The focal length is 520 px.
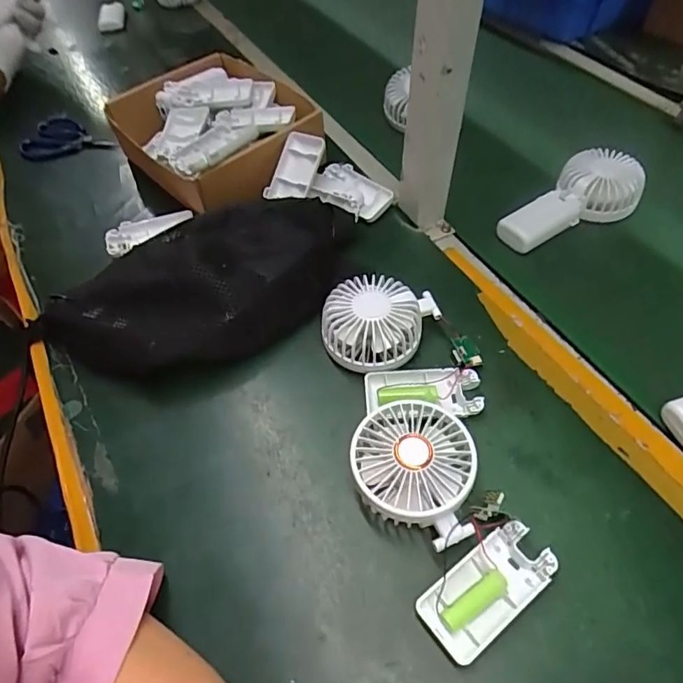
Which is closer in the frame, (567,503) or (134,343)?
(567,503)

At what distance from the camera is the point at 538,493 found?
0.390 meters

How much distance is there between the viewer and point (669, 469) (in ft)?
1.304

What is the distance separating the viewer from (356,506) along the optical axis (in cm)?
39.1

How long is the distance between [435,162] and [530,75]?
1.676ft

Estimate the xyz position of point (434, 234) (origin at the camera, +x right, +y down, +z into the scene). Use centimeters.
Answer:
(10.2, -11.8, 57.2)

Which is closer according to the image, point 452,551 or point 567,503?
point 452,551

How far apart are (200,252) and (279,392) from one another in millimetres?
147

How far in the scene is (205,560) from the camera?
1.209 feet

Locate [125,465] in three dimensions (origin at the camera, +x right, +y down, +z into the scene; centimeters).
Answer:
(-17.8, 10.2, 42.7)

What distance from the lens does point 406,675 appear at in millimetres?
324

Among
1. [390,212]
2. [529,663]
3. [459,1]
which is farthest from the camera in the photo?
[390,212]

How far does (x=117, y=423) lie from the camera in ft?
1.478

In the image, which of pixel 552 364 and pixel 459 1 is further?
pixel 552 364

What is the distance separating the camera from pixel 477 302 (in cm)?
49.6

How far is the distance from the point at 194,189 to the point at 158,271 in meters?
0.128

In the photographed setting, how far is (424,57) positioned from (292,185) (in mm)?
191

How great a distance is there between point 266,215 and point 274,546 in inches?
11.47

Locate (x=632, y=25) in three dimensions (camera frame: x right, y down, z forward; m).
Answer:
(0.541, -0.586, 0.964)

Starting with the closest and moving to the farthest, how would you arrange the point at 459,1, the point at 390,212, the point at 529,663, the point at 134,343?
the point at 529,663 < the point at 459,1 < the point at 134,343 < the point at 390,212

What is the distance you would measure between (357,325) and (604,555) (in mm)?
248

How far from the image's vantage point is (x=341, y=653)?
13.12 inches

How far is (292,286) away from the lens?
47.1 centimetres
